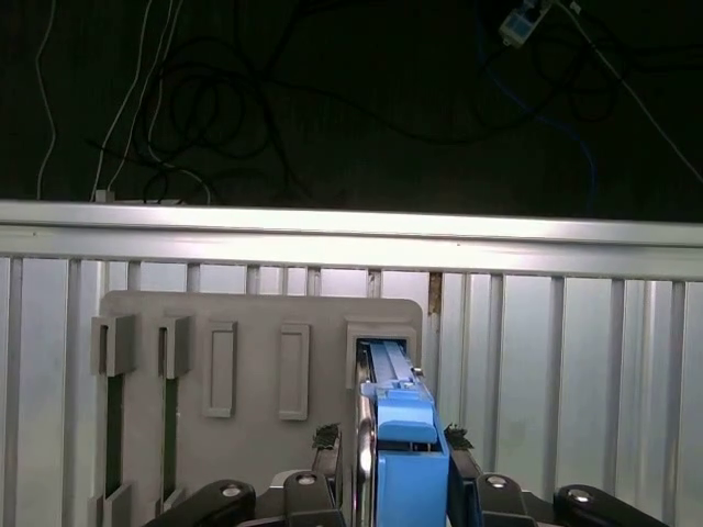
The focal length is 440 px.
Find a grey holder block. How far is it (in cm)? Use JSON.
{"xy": [221, 334], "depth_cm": 26.9}
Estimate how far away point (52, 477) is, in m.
0.29
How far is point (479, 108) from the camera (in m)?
1.11
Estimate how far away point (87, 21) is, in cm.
114.7
